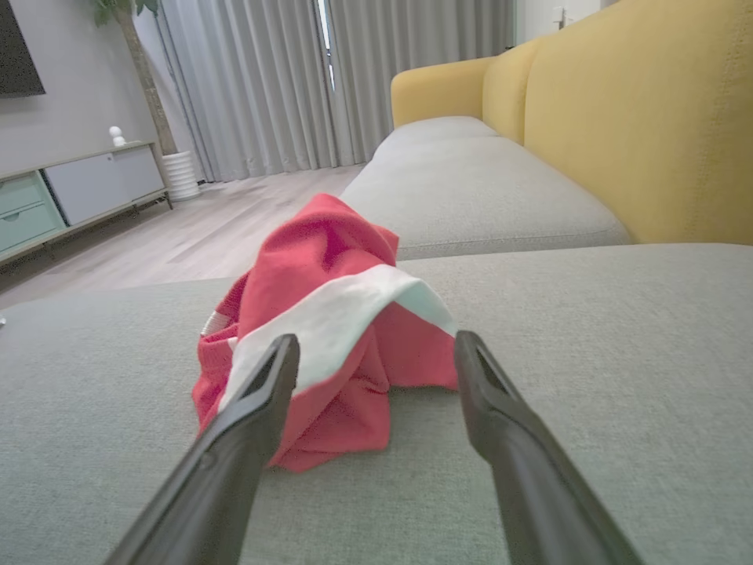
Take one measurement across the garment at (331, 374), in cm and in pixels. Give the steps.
Physical size ≈ 11.4 cm
Edges: (247, 272), (387, 442)
Size in pixels = √((387 − 247)² + (442 − 272)²) = 220 px
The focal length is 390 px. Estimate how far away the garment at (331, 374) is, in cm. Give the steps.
Distance = focal length × physical size / size in pixels = 390 × 11.4 / 220 = 20.2 cm
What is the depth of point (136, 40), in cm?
277.5
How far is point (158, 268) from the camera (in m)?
1.769
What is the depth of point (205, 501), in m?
0.064
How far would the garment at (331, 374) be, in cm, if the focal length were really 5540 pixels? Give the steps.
Distance = focal length × physical size / size in pixels = 5540 × 11.4 / 220 = 287.1 cm
